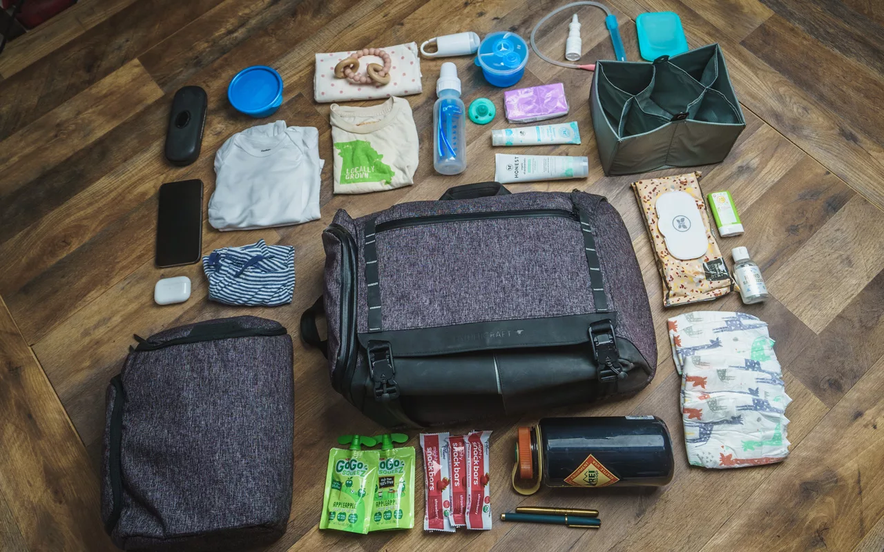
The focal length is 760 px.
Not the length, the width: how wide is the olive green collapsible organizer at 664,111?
0.241 meters
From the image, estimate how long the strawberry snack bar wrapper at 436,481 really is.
0.144 meters
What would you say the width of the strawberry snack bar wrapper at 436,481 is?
0.039 meters
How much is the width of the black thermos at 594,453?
0.097 meters
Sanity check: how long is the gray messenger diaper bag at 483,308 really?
0.478 meters
